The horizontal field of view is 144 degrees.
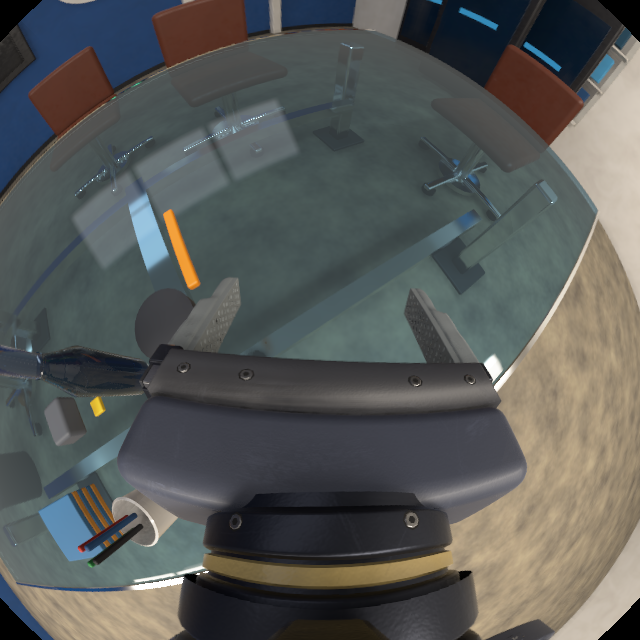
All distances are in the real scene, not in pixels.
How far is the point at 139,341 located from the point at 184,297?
99 millimetres

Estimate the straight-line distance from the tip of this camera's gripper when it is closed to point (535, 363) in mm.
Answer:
1670

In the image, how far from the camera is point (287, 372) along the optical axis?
0.240 ft

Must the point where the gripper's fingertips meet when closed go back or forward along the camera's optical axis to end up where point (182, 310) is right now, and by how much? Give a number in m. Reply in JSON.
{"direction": "forward", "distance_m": 0.163}

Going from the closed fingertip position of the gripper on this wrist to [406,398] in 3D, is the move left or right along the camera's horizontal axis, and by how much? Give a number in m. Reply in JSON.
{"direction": "right", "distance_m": 0.021}

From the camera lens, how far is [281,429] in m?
0.056

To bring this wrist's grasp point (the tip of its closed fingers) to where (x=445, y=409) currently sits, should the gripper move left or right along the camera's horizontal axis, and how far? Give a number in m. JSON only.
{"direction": "right", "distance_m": 0.033}

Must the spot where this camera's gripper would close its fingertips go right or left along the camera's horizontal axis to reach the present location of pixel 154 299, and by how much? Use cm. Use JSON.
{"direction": "left", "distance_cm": 25.1}

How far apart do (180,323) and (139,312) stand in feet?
0.272

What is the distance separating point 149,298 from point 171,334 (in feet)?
0.249

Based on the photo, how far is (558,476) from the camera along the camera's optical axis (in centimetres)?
98.1

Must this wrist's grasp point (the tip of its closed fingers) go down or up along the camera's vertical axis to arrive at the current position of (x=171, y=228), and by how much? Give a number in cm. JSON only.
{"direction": "up", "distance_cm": 12.9}

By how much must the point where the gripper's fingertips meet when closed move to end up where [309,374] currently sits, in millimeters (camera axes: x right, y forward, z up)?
(-6, -90, -32)

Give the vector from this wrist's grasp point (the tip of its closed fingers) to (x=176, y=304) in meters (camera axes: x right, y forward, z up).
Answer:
(-0.209, 0.164, 0.006)

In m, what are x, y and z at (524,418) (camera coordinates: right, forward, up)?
(1.194, 1.075, -0.575)

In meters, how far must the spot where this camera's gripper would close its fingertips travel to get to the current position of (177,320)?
0.258

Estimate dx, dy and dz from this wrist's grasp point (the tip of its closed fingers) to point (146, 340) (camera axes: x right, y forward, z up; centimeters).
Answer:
(-25.6, 14.9, -4.6)

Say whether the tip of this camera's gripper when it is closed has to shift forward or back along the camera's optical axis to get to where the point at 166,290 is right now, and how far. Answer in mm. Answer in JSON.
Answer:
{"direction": "forward", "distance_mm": 171}

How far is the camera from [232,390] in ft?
0.215

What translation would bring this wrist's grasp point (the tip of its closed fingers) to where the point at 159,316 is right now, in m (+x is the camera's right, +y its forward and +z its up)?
(-0.235, 0.157, -0.011)
